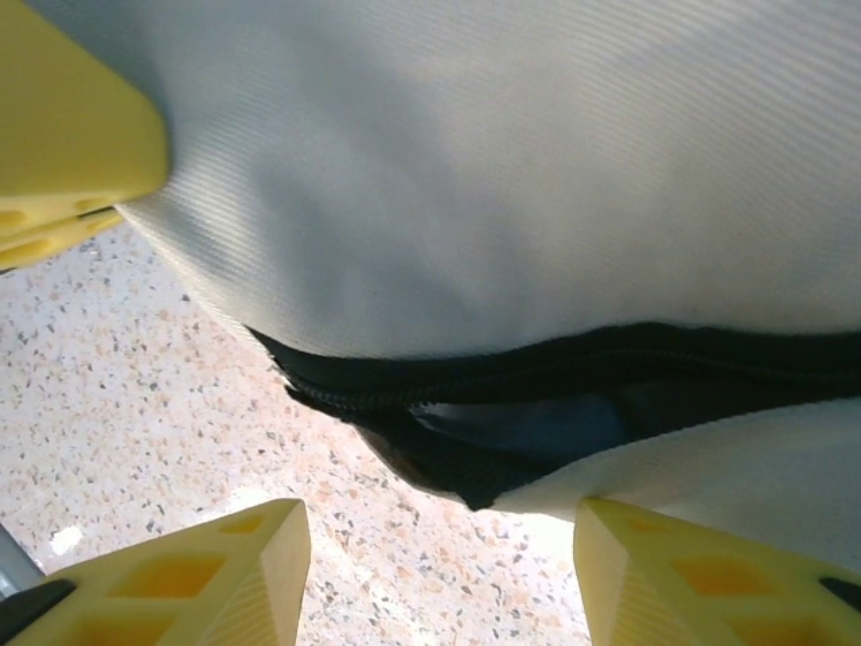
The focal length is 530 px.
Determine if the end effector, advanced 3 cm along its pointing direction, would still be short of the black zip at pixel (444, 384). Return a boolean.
False

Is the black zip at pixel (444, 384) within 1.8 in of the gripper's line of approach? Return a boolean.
True

